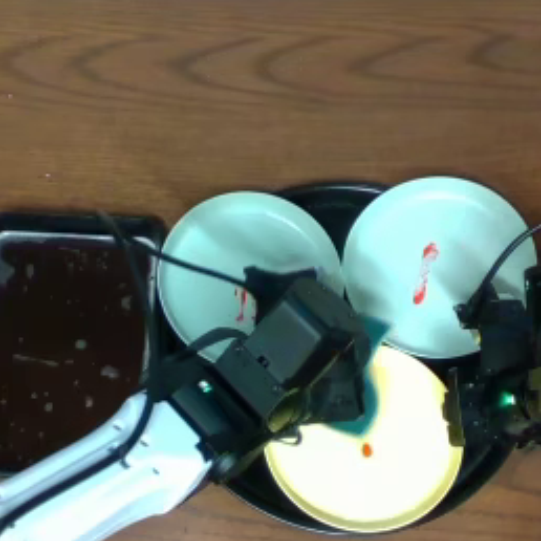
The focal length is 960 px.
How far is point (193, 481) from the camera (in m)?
0.561
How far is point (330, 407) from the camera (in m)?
0.733
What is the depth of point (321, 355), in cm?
62.8
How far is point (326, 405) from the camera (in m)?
0.723
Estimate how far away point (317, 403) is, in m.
0.708
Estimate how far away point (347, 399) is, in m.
0.729
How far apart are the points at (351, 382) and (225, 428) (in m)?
0.171
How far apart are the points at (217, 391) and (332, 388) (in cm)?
14.5
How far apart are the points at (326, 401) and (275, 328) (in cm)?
12.6
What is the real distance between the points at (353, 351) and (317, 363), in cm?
9.9
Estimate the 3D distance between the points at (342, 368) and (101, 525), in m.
0.284
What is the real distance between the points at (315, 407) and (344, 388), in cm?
3.5
